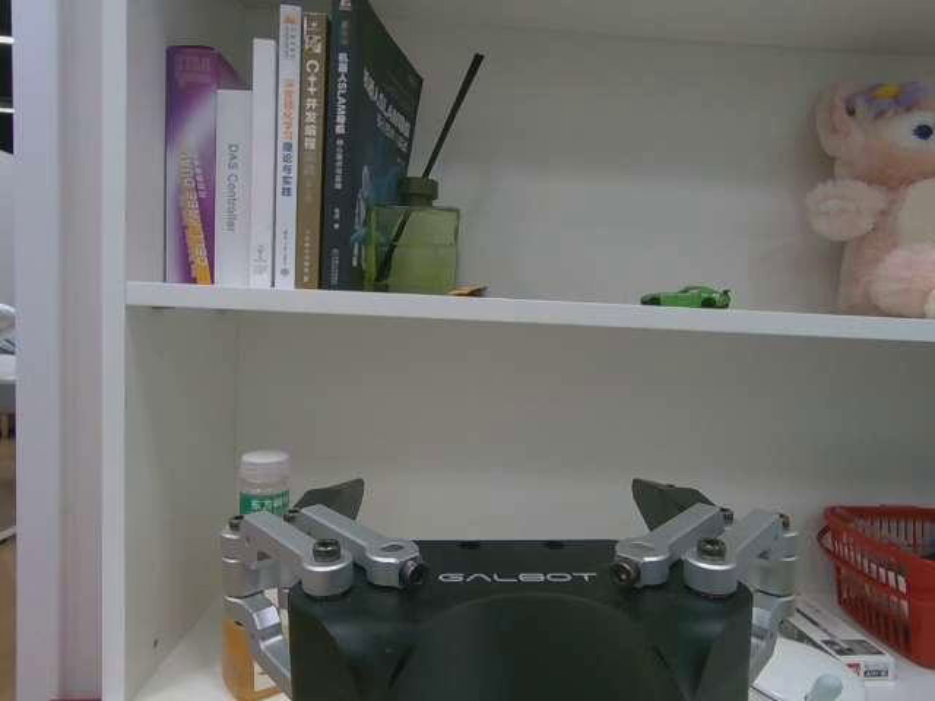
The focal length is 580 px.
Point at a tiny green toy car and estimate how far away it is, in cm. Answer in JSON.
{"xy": [696, 295], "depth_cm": 54.2}
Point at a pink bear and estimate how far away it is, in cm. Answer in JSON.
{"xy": [874, 130], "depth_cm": 61.5}
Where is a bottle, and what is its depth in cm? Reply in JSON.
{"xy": [420, 266], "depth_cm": 55.9}
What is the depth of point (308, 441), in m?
0.694
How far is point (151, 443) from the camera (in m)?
0.488
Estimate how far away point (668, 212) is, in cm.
69.0
